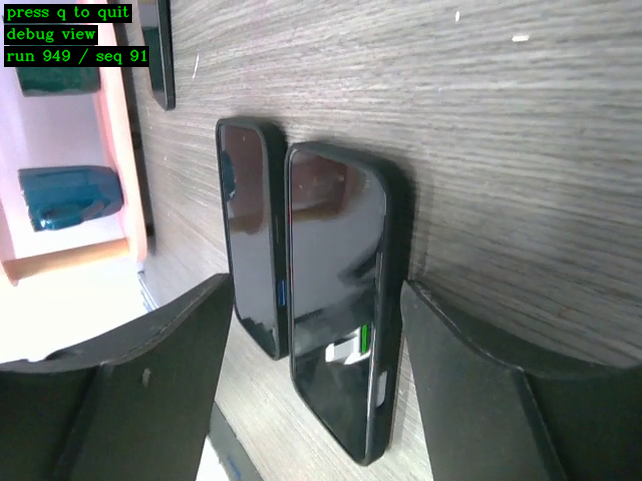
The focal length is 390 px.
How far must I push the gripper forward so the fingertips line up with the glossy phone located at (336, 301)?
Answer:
1.3 cm.
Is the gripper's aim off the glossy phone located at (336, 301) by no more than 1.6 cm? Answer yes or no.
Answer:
No.
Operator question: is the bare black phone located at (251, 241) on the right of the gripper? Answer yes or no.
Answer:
No.
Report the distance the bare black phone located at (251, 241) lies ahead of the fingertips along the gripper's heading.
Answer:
7.6 cm.
